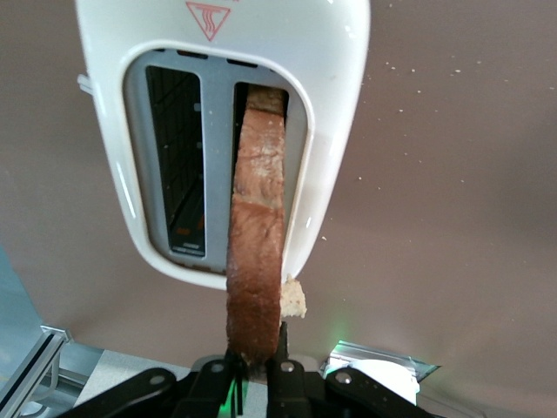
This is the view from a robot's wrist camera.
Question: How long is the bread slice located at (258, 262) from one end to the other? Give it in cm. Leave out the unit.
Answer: 12

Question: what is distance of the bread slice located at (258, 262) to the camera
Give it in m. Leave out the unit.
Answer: 0.11

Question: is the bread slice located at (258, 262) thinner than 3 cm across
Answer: Yes

